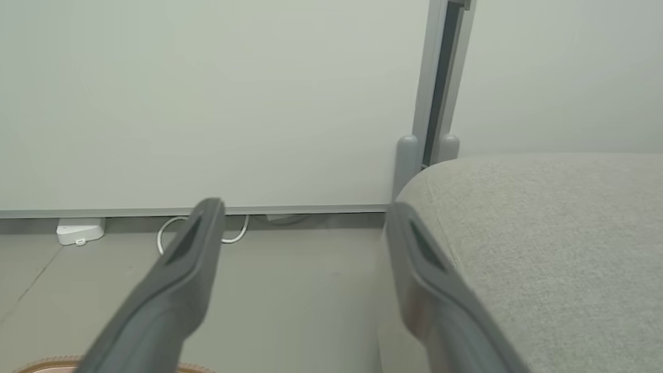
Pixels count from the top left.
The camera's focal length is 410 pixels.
What depth would a depth sensor at the camera report for the point at [64, 368]? (Unit: centimeters)
Estimated at 44.5 centimeters.
Camera distance of the point at [365, 117]? (Unit: centimeters)
Its depth is about 76.5 centimeters.
Say which is more distant from the camera: the point at [102, 23] or the point at [515, 261].
Probably the point at [102, 23].
